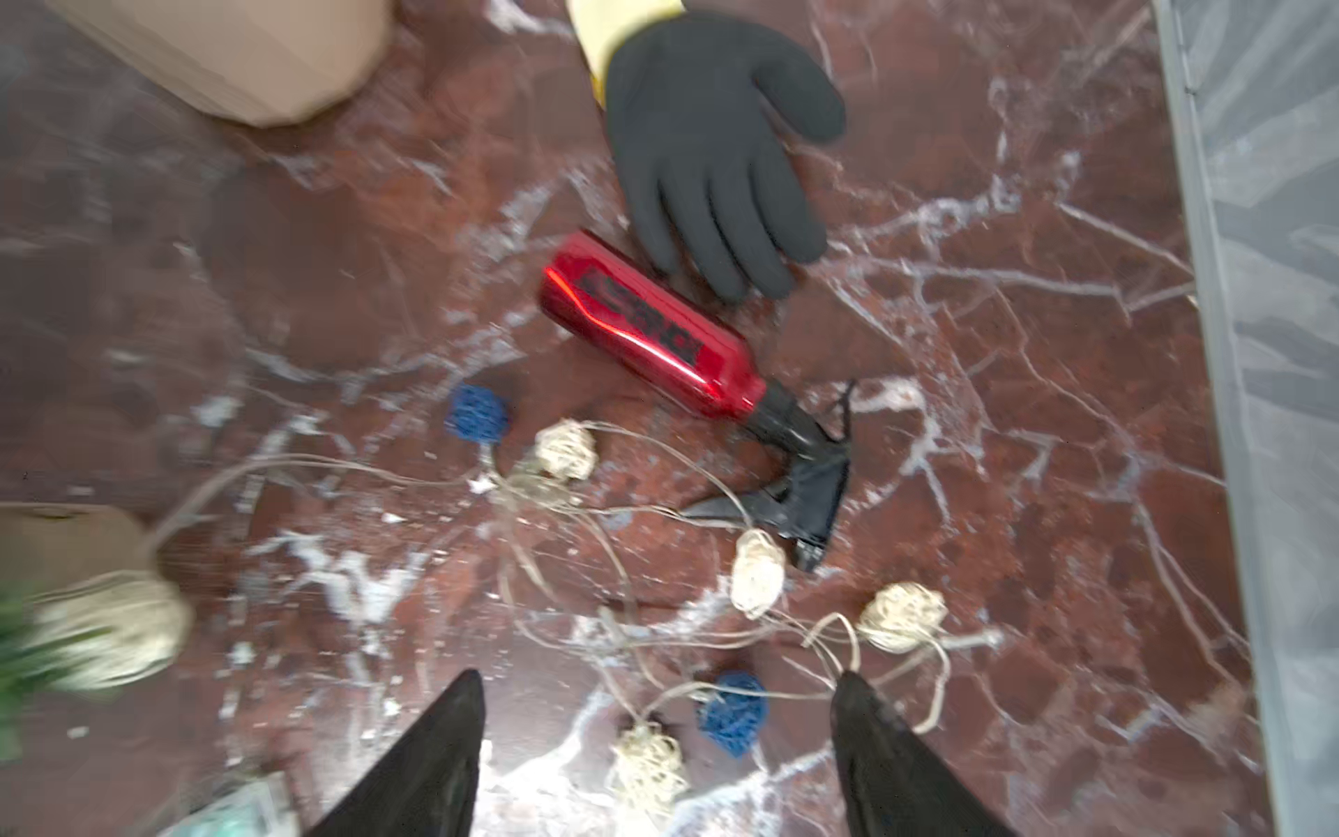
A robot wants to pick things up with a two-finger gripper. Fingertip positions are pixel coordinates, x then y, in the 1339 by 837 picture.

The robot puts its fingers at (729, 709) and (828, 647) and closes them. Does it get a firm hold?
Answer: No

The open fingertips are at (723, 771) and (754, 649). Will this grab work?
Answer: Yes

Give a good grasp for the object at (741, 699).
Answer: [[679, 731], [783, 674]]

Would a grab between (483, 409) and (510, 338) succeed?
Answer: No

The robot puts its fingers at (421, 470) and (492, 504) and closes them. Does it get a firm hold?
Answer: No

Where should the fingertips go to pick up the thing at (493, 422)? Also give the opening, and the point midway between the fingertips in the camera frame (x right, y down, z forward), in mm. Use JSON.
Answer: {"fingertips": [[463, 463], [511, 382]], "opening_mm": 48, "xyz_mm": [-91, 0, 258]}

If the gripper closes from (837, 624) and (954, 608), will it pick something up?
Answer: Yes

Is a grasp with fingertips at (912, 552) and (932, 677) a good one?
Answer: Yes

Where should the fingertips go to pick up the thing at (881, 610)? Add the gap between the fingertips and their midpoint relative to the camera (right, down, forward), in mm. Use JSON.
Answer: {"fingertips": [[883, 674], [909, 559]], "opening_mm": 55, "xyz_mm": [124, 93, 241]}

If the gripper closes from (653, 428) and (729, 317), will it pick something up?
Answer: Yes

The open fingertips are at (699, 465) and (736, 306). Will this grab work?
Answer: Yes

